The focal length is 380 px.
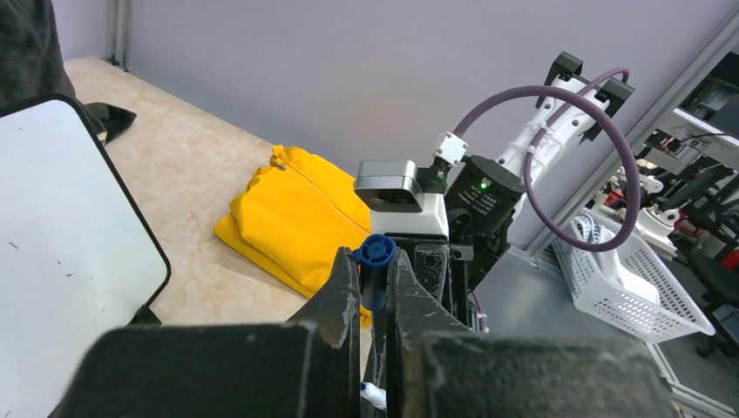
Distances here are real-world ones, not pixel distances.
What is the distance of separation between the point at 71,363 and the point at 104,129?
2.120 feet

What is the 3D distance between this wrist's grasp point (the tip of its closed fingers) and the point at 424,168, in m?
0.12

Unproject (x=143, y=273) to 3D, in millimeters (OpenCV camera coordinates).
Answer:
(-237, 66, 381)

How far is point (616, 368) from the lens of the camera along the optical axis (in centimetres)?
3.2

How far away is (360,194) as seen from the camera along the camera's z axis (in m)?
0.26

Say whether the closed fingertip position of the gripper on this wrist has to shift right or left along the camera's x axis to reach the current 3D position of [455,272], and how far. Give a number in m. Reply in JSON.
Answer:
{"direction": "right", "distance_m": 0.058}

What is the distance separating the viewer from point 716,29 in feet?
2.02

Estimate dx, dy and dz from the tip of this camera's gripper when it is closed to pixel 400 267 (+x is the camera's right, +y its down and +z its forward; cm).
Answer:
(0.8, -0.1, -2.8)

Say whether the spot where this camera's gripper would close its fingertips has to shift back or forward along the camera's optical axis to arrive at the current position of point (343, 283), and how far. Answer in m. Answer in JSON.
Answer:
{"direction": "back", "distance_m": 0.039}

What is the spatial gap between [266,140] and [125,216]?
1.710 ft

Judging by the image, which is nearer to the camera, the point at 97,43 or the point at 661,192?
the point at 97,43

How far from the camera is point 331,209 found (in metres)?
0.61

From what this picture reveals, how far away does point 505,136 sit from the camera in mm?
765

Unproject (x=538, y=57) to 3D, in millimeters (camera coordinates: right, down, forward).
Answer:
(296, -277, 681)

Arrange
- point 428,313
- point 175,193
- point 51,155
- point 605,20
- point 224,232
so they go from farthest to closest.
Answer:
point 605,20 > point 175,193 > point 224,232 > point 51,155 > point 428,313

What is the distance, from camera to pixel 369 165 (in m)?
0.26

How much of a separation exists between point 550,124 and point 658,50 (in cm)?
41.2

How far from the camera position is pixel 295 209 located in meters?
0.56

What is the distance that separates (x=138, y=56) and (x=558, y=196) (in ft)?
3.15

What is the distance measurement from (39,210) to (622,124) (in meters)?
0.86

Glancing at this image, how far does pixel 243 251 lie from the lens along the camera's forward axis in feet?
1.68

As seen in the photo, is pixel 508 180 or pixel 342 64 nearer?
pixel 508 180

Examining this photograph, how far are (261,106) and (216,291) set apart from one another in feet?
1.61

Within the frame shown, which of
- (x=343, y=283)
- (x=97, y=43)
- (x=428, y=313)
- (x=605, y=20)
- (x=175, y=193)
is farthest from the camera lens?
(x=97, y=43)

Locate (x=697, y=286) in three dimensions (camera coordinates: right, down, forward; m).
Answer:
(2.657, 0.642, 3.070)

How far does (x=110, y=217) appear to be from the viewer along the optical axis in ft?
1.14

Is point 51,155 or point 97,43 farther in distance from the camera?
point 97,43
